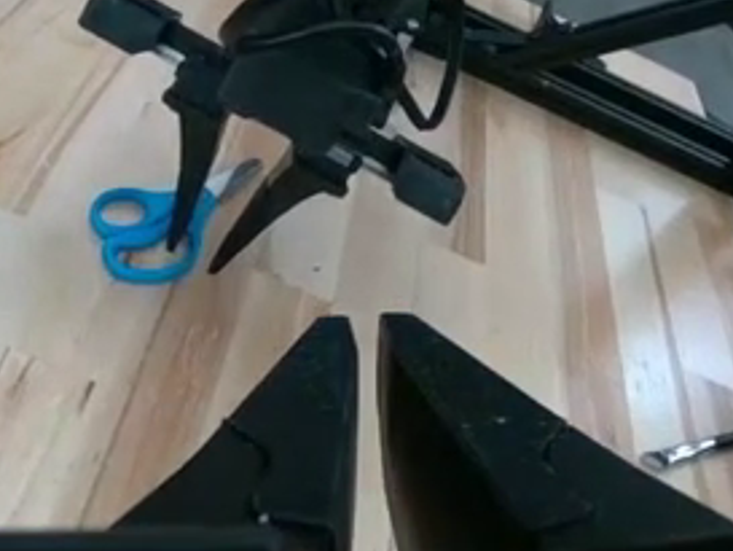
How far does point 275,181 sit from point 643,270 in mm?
313

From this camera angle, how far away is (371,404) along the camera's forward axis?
1.341ft

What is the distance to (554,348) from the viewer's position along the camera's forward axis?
50.3cm

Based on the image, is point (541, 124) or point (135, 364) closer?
point (135, 364)

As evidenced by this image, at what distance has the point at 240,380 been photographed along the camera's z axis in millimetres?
390

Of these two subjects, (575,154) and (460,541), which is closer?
(460,541)

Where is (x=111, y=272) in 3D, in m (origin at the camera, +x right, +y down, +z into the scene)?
(-0.118, -0.001, 0.394)

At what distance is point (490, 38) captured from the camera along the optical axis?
0.678m

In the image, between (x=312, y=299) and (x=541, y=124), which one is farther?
(x=541, y=124)

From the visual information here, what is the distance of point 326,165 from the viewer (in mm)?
377

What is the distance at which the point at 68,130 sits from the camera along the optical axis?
0.444 meters

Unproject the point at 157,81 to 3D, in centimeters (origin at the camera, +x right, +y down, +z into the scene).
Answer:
(-12.6, -11.5, 50.4)

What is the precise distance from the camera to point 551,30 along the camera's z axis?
0.677 meters

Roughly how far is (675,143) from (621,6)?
2793 mm

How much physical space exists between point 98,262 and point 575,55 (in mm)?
429

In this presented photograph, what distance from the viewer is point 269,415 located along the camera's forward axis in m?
0.077

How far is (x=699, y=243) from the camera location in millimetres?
657

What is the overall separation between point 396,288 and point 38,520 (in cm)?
22.8

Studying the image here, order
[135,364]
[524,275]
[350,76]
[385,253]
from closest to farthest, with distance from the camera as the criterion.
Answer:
1. [350,76]
2. [135,364]
3. [385,253]
4. [524,275]

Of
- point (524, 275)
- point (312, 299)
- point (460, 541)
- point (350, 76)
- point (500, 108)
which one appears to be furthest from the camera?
point (500, 108)

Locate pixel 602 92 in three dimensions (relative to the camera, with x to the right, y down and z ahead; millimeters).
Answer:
(192, -151, 720)

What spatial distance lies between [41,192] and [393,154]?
0.171 meters

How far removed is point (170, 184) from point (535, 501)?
41.0 centimetres
